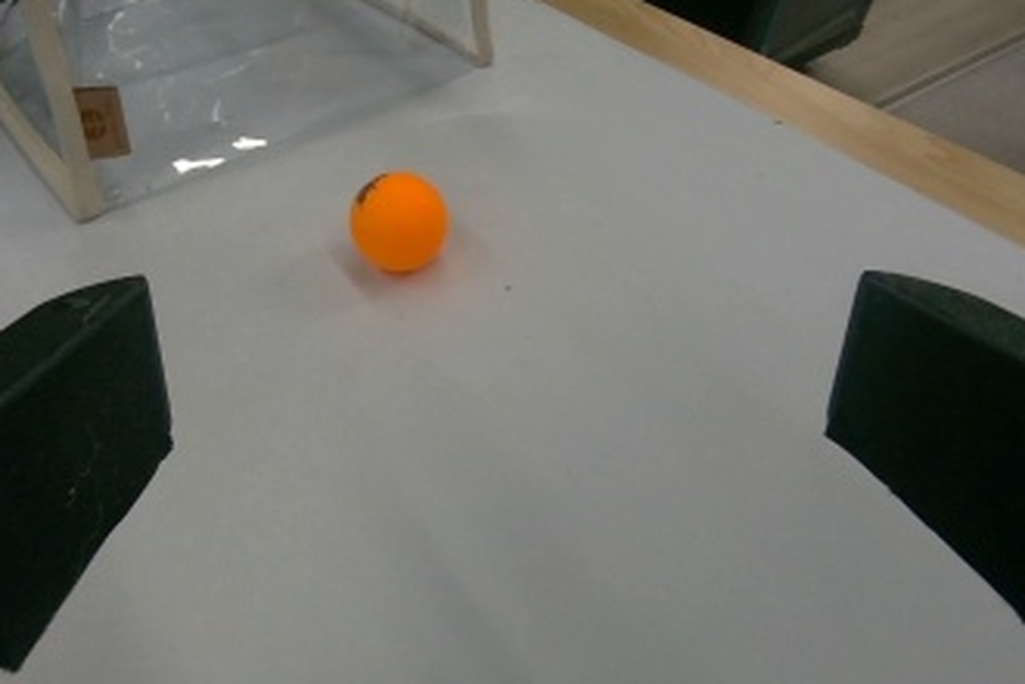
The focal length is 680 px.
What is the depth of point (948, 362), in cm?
7.2
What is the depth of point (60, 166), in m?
0.318
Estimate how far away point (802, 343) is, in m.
0.259
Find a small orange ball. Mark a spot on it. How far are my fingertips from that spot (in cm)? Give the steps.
Where the fingertips would meet: at (502, 350), depth ≈ 11.2 cm
Small orange ball: at (399, 209), depth ≈ 26.3 cm
Ahead = object depth - fingertip depth = 26.3 - 11.2 = 15.1 cm
Right of the fingertips ≈ -2.8 cm
Down from the fingertips ≈ -4.6 cm
Distance = √(ahead² + right² + down²) = √(15.1² + (-2.8)² + (-4.6)²) = 16.0 cm
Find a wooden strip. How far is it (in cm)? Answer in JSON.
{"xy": [1004, 200], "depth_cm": 34.9}
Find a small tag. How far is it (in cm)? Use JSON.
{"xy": [94, 101], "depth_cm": 28.3}
